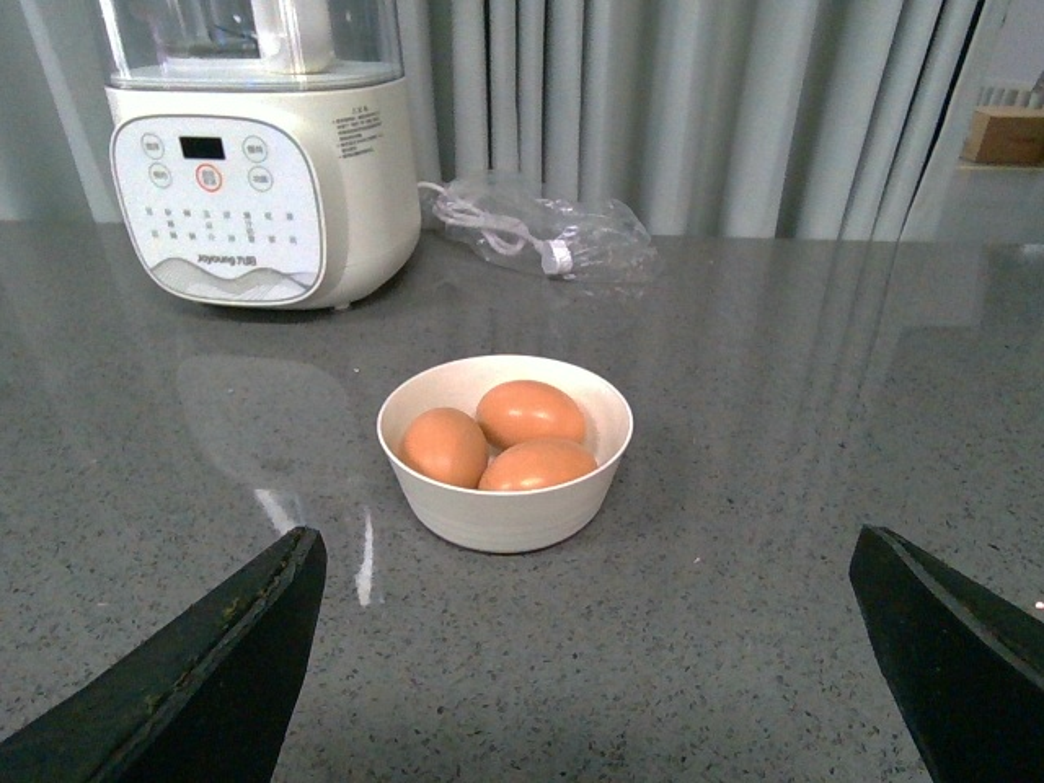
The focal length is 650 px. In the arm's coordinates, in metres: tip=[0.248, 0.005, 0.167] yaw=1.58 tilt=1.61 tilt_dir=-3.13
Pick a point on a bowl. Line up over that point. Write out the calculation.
Bowl: pixel (506, 522)
Going straight down, the gripper lands: below the picture
Error right in the picture ≈ -0.017 m
Error up in the picture ≈ 0.136 m
Picture right, in the arm's axes = (cos(yaw), sin(yaw)) = (cos(1.58), sin(1.58)) = (-0.009, 1.000)
Picture up, in the arm's axes = (-sin(yaw), cos(yaw)) = (-1.000, -0.009)
Move = error right * picture right + error up * picture up = -0.017 * (-0.009, 1.000) + 0.136 * (-1.000, -0.009) = (-0.136, -0.018) m
Target = tip + move = (0.248, 0.005) + (-0.136, -0.018) = (0.112, -0.013) m
Distance to move = sqrt((-0.136)^2 + (-0.018)^2) = 0.137 m
Lined up before the move (within 0.02 m)? 0.137 >= 0.02, so no
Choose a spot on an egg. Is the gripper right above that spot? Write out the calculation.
Egg: pixel (539, 464)
Going straight down, the gripper lands: below the picture
Error right in the picture ≈ -0.003 m
Error up in the picture ≈ 0.154 m
Picture right, in the arm's axes = (cos(yaw), sin(yaw)) = (cos(1.58), sin(1.58)) = (-0.009, 1.000)
Picture up, in the arm's axes = (-sin(yaw), cos(yaw)) = (-1.000, -0.009)
Move = error right * picture right + error up * picture up = -0.003 * (-0.009, 1.000) + 0.154 * (-1.000, -0.009) = (-0.154, -0.004) m
Target = tip + move = (0.248, 0.005) + (-0.154, -0.004) = (0.094, 0.001) m
Distance to move = sqrt((-0.154)^2 + (-0.004)^2) = 0.154 m
Lined up (within 0.02 m)? 0.154 >= 0.02, so no
